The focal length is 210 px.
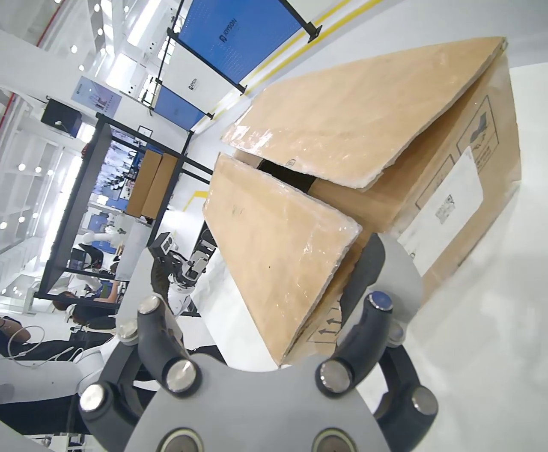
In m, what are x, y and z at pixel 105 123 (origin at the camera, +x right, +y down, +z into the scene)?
(-0.625, -0.407, 0.773)

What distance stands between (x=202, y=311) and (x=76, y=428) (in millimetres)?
603

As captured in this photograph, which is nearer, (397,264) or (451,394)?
(397,264)

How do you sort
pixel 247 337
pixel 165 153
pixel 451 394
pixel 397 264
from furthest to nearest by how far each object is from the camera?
pixel 165 153 > pixel 247 337 > pixel 451 394 > pixel 397 264

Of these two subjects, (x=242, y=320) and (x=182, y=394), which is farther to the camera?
(x=242, y=320)

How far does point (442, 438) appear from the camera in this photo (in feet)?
0.569

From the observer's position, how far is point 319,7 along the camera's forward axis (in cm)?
160.8

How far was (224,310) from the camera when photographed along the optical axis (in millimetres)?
527

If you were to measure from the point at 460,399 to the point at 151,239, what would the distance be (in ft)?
3.239

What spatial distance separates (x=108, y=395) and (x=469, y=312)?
276mm

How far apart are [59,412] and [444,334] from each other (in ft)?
3.408

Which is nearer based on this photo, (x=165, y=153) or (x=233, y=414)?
(x=233, y=414)

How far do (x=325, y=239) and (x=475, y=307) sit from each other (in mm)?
198

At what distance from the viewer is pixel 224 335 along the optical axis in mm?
488

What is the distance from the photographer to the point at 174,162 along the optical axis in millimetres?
896

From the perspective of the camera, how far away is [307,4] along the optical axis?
160.8 centimetres

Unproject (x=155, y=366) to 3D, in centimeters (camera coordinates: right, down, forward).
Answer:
(-3.3, 4.1, 6.1)

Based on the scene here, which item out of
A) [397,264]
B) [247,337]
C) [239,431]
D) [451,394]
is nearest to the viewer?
[239,431]

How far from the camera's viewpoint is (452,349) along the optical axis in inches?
7.51

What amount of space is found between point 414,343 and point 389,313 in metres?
0.218

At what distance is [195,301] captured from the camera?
657mm

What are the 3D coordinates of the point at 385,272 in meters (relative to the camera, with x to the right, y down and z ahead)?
(0.042, 0.016, 0.074)

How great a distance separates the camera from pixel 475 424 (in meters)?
0.159
